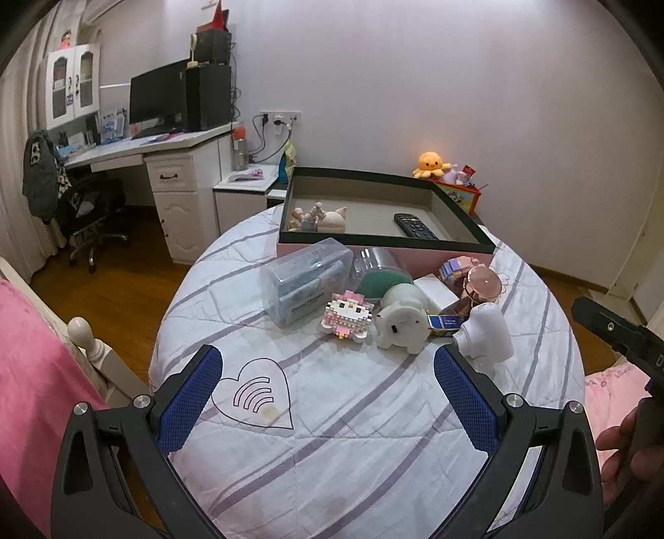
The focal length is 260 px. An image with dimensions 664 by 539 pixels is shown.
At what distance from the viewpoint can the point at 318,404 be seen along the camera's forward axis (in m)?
0.178

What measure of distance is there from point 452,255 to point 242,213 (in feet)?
3.856

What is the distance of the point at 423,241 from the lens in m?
0.275

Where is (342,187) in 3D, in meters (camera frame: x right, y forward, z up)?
(0.033, 0.460, 0.159)

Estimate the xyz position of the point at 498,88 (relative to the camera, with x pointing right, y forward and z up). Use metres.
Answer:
(0.993, 0.921, 1.056)

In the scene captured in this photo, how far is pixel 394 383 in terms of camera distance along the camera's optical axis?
197 mm

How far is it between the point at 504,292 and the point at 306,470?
333mm

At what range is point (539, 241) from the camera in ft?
4.753

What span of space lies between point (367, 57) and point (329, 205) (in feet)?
3.871

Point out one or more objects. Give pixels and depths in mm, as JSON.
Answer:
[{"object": "dark-rimmed tray", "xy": [386, 245], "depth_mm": 275}]

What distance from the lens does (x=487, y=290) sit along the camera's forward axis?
0.773ft

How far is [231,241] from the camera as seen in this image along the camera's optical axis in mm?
338

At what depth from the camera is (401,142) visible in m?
1.266

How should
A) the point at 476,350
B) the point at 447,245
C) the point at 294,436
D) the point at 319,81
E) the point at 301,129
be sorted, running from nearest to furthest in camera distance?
1. the point at 294,436
2. the point at 476,350
3. the point at 447,245
4. the point at 319,81
5. the point at 301,129

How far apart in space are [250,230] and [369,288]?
0.647ft

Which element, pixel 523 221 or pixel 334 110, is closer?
pixel 334 110

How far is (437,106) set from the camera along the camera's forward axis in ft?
3.592

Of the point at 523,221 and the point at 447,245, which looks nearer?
the point at 447,245
